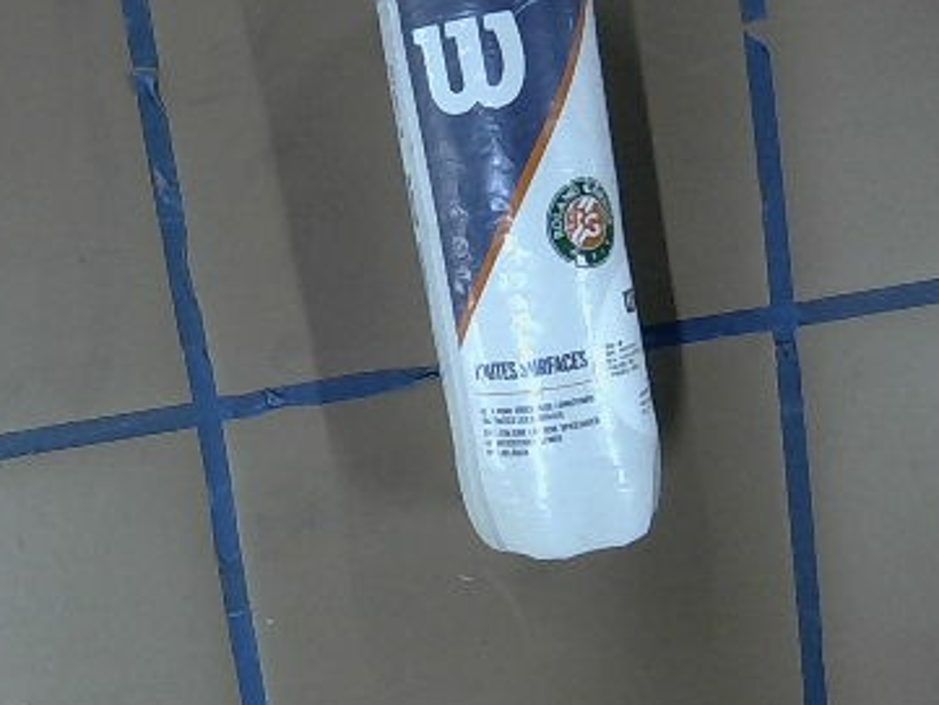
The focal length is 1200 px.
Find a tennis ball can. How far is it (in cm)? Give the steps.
Location: (524, 284)
Edges: (422, 266), (622, 236)
Size in the image = sqrt((622 - 422)**2 + (266 - 236)**2) = 202 px
True size ~ 7.0 cm
Distance = focal length * true size / size in the image = 1200 * 7.0 / 202 = 41.6 cm
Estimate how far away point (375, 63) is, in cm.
46.4
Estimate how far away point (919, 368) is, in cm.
50.0
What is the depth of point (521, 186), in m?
0.404
